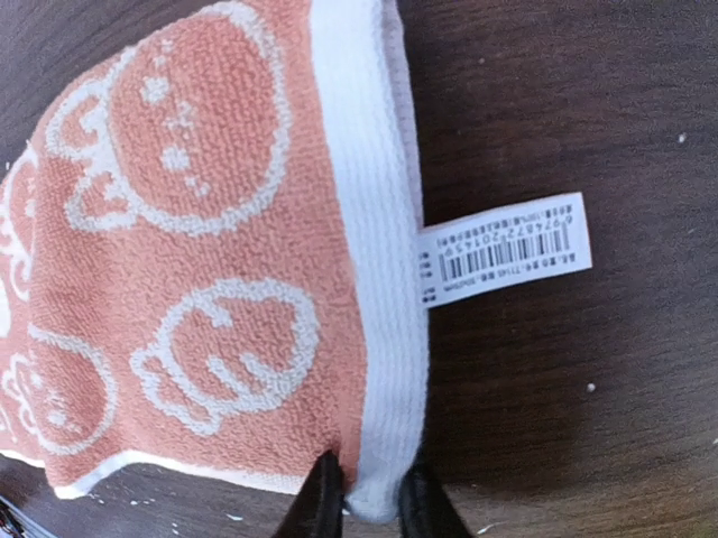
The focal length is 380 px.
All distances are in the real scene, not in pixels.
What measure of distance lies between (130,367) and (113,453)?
46 mm

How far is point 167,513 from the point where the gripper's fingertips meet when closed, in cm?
9.9

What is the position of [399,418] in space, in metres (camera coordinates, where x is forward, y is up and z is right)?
(0.070, -0.030, 0.007)

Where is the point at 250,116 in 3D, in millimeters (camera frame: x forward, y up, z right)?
(67, 29, -22)

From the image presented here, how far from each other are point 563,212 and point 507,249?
1.3 centimetres

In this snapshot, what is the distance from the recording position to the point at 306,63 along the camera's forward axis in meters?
0.063

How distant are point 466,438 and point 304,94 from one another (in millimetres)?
81

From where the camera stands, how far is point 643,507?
0.076 metres

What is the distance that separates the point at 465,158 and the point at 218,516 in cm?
13.8

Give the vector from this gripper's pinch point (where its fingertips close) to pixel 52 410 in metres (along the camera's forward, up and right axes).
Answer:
(0.006, 0.003, -0.114)

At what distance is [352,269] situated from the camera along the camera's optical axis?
0.070 meters

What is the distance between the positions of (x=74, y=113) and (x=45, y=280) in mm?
51

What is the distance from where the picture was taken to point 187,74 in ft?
0.220

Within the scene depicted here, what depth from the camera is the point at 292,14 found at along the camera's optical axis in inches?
2.41

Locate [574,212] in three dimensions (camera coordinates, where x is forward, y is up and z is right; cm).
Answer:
(6.2, 1.0, 3.9)

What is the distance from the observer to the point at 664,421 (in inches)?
2.71

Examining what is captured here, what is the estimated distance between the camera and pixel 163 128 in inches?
2.78

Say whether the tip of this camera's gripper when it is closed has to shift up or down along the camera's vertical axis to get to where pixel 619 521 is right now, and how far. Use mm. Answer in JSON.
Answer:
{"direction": "down", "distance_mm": 23}

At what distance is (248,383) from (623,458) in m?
0.096

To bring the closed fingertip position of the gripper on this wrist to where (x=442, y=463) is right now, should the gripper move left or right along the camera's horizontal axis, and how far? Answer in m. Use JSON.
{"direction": "right", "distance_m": 0.017}

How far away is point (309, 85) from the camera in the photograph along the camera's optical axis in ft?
0.210

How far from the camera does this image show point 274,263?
74 millimetres
